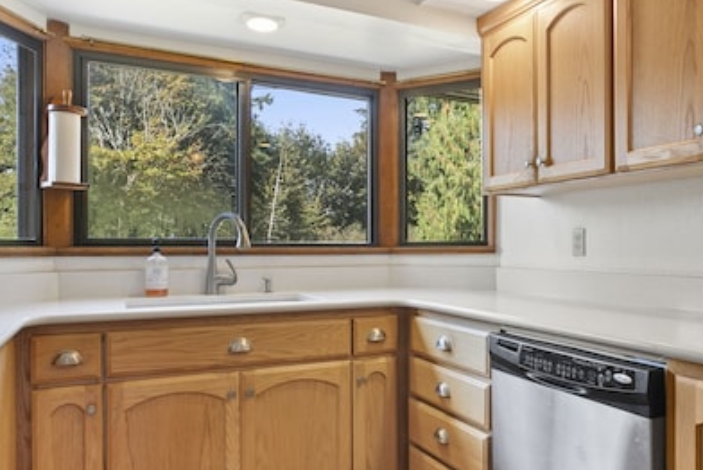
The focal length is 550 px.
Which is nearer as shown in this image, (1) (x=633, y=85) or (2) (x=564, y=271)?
(1) (x=633, y=85)

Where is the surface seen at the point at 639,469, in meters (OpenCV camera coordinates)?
(0.67, 0.55, 1.24)

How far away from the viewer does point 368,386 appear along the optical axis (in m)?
2.19

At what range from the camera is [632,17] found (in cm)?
164

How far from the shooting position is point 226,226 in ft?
8.81

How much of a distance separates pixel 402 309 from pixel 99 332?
111cm

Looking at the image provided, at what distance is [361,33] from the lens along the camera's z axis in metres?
2.46

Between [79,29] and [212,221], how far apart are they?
97cm

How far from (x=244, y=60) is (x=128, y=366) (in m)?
1.57

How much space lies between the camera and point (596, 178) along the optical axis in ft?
6.03

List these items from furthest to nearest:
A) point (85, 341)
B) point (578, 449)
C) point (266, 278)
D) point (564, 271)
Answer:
point (266, 278), point (564, 271), point (85, 341), point (578, 449)

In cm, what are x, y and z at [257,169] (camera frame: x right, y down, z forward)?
(-46, -32, 277)

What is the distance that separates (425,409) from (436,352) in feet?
0.81

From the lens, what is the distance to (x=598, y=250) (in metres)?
2.13

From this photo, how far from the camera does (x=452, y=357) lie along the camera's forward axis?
195 centimetres

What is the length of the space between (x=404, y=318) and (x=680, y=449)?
1.21m

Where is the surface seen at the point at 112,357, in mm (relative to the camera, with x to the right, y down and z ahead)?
(-781, 405, 1859)

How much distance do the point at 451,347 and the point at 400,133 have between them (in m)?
1.38

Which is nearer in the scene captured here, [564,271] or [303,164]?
[564,271]

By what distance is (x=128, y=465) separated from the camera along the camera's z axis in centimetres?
187

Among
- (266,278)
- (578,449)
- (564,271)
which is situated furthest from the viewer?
(266,278)

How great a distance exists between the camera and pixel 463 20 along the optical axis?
94.7 inches
